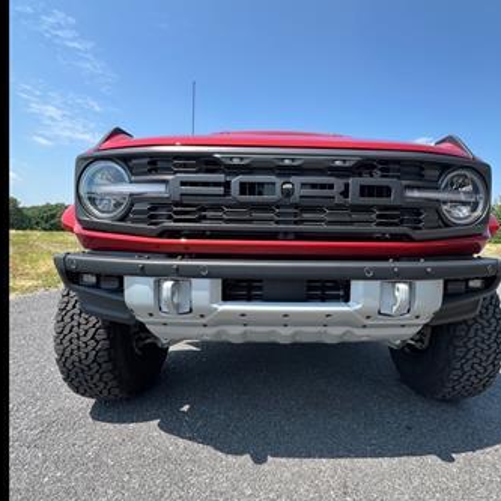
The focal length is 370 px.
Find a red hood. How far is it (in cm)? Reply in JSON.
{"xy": [282, 142], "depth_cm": 159.2}
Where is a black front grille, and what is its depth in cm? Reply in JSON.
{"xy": [282, 196], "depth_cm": 150.7}
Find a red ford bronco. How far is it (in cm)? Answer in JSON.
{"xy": [280, 255], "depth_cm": 150.6}
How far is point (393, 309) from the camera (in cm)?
146.8
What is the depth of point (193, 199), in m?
1.499
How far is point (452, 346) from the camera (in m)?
1.879
